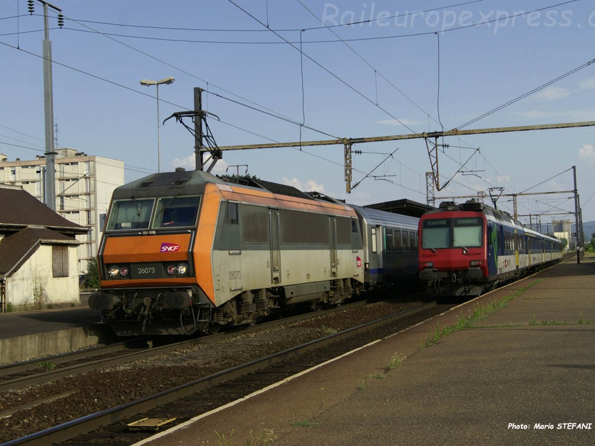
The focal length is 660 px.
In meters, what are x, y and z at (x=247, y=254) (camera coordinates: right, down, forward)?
(-1.08, 0.69, 14.30)

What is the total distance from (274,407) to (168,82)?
28.0 meters

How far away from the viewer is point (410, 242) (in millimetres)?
29254

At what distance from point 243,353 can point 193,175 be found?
393 centimetres

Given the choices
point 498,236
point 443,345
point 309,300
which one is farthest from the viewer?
point 498,236

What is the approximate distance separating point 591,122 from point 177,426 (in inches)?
793

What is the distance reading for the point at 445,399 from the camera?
7.02 metres

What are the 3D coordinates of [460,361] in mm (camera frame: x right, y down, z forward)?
(2332, 1993, 9395)

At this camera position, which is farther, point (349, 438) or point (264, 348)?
point (264, 348)

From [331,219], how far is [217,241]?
22.2 ft

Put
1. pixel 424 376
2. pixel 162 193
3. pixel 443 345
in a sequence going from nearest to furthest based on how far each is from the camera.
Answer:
1. pixel 424 376
2. pixel 443 345
3. pixel 162 193

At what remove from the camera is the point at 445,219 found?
22.5m

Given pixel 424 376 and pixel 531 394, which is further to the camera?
pixel 424 376

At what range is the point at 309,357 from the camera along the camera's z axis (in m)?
11.6

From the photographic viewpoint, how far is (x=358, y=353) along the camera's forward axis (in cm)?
1116

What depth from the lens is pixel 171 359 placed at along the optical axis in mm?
11833

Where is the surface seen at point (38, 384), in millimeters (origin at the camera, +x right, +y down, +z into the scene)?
(-3899, 2432, 9981)

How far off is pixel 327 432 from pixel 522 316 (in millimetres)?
10017

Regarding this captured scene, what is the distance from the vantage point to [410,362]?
9.64 m

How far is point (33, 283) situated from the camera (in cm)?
2267

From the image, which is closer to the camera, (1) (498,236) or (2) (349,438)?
(2) (349,438)

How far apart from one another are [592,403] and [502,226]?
65.2ft

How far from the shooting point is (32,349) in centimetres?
1288
